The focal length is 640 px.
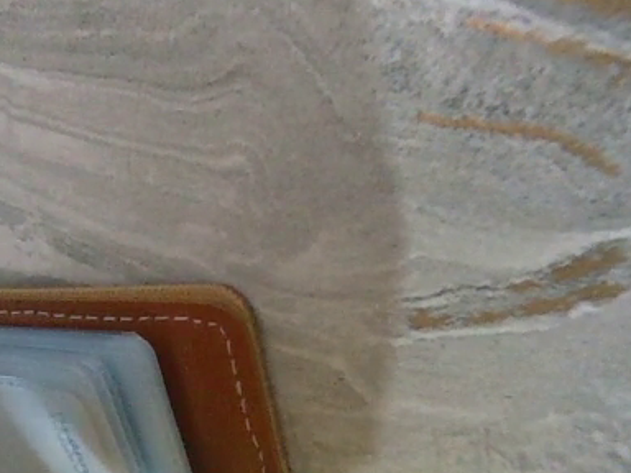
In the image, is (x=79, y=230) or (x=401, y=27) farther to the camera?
(x=79, y=230)

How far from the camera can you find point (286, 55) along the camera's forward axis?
68 millimetres

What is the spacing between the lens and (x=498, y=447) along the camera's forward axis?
0.074 m

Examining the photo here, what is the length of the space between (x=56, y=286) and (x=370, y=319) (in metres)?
0.050

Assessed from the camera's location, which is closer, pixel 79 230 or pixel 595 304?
pixel 595 304

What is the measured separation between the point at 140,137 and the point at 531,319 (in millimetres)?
50

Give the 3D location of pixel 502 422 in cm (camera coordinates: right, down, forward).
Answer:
(2.1, 2.1, 7.2)

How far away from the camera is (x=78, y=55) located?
7.9 cm

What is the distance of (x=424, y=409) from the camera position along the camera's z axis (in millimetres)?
76

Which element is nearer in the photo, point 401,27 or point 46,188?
point 401,27

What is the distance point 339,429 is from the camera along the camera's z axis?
0.271ft

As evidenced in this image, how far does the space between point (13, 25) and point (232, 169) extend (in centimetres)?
3.5

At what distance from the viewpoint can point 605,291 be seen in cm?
6.3

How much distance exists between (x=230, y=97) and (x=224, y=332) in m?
0.029

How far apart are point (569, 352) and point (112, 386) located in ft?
0.189

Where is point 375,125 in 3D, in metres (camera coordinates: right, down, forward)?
(0.006, -0.011, 0.067)

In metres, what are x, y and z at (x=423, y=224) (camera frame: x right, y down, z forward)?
(0.011, -0.001, 0.068)

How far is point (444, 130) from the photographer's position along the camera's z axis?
64 mm

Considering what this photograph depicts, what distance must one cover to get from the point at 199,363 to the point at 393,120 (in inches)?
1.61

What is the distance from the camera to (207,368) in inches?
3.30

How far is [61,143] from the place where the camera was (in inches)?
3.33
